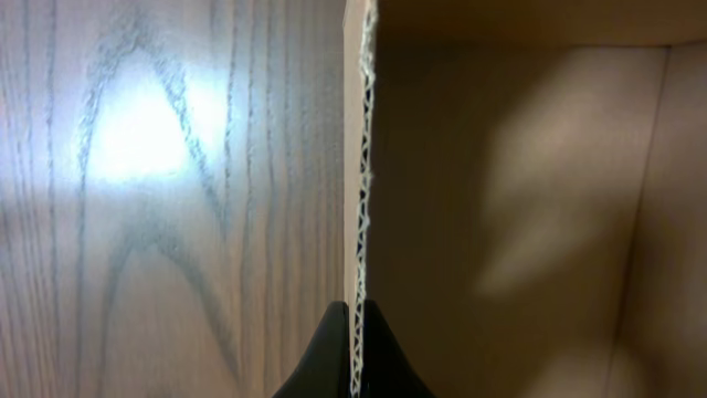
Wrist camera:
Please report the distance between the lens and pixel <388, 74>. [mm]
Around 168 millimetres
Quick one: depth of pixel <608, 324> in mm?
Around 183 millimetres
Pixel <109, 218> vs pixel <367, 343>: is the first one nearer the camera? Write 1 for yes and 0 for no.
0
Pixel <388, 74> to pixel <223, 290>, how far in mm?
Around 134 millimetres
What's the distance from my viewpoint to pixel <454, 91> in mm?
Around 169 millimetres
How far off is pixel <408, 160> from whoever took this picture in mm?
Around 173 millimetres
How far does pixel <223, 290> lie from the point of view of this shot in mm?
Around 182 millimetres
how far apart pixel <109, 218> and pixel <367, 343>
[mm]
Around 167 millimetres
